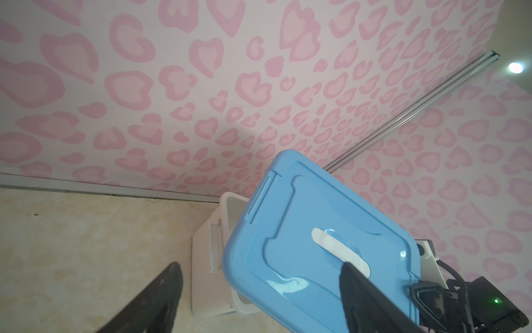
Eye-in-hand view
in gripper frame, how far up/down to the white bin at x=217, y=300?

28.9 cm down.

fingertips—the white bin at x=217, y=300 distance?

33.6 cm.

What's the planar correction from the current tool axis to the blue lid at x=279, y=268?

3.1 cm to the right, 14.6 cm down.

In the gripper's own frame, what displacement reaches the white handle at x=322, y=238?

10.6 cm to the right, 14.6 cm down, 15.8 cm forward.

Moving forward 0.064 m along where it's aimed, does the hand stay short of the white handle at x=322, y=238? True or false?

True.

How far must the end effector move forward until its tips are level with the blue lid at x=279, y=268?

10.8 cm.

